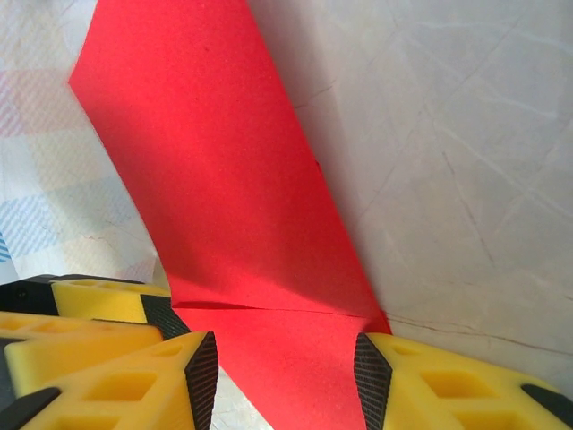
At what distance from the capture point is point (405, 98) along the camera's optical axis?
6.6 cm

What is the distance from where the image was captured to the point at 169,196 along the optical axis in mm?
121

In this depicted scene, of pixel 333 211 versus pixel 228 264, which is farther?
pixel 228 264

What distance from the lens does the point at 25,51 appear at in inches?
7.52

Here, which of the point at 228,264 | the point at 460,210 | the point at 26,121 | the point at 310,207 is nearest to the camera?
the point at 460,210

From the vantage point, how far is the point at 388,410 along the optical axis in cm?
6.8

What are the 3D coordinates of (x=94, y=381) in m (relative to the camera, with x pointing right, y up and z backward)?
(-0.035, -0.031, -0.065)

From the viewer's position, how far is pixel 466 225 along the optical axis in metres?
0.066

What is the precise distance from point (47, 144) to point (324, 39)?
0.689 ft

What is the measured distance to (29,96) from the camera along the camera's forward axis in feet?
0.690

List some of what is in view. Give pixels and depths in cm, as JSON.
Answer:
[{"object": "paper", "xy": [232, 206], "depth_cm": 10.2}]

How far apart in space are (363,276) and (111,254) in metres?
0.166

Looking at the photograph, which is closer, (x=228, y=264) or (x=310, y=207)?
(x=310, y=207)

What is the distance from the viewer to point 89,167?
182 millimetres

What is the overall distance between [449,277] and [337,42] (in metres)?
0.053

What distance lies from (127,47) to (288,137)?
0.213 ft

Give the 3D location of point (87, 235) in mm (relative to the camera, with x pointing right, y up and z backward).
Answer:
(-123, -12, -221)

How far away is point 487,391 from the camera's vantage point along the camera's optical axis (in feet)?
0.199
